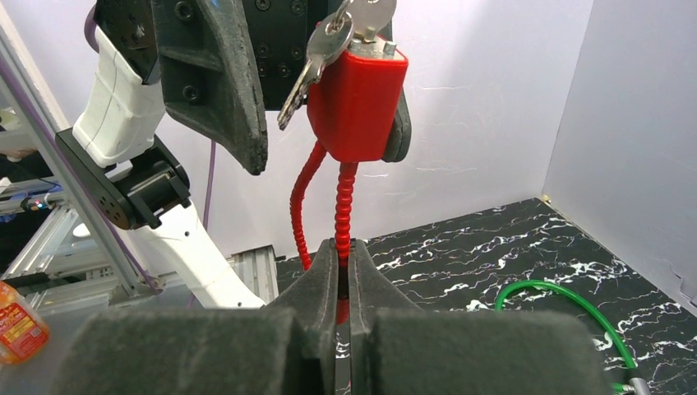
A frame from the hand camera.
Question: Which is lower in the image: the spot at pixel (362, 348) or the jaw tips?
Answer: the spot at pixel (362, 348)

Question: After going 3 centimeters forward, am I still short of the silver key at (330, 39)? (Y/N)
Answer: N

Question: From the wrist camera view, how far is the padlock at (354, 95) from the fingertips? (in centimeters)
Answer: 6.9

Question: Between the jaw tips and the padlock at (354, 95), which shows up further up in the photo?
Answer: the padlock at (354, 95)

